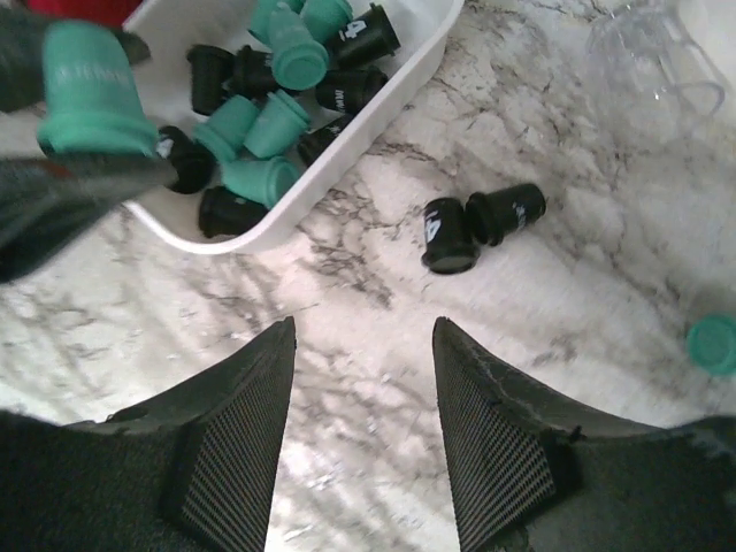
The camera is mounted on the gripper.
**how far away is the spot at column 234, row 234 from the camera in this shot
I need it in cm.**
29.4 centimeters

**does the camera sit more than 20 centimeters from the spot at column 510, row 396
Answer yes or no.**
No

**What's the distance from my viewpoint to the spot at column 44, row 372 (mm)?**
325 millimeters

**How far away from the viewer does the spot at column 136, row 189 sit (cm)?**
16.2 centimeters

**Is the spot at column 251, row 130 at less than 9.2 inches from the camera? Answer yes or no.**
No

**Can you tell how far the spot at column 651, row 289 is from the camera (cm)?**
28.4 centimeters

